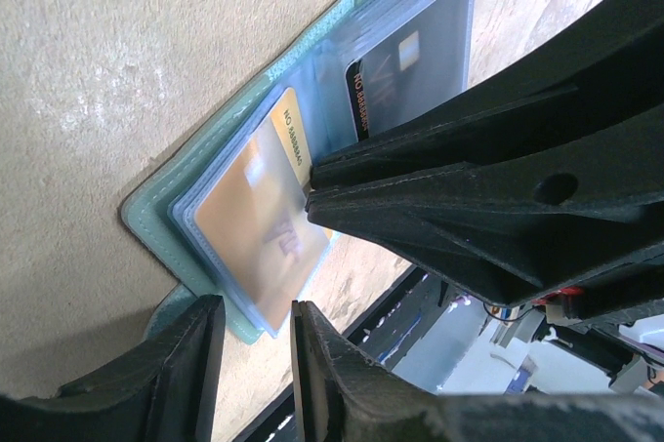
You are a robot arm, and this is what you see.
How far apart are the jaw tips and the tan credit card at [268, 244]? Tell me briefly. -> 2.2 cm in a straight line.
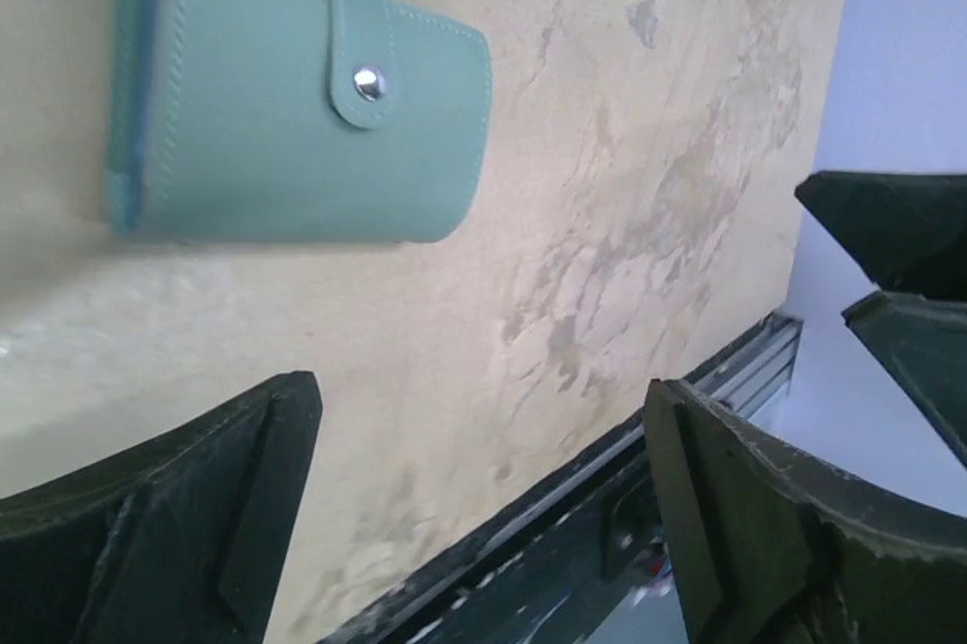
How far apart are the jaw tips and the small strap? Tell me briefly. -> 9.6 cm in a straight line.
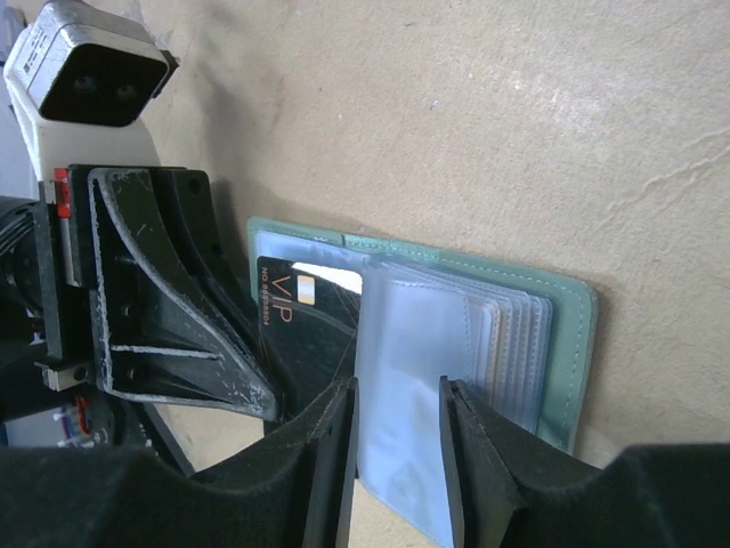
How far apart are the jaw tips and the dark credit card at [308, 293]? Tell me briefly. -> 6.9 cm in a straight line.
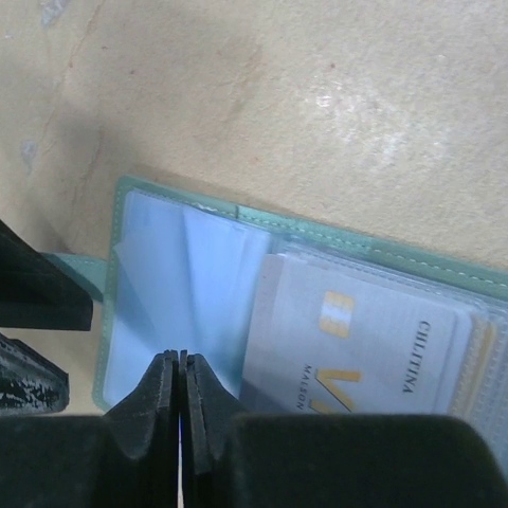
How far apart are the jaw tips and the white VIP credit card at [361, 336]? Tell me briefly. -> 5.7 cm in a straight line.
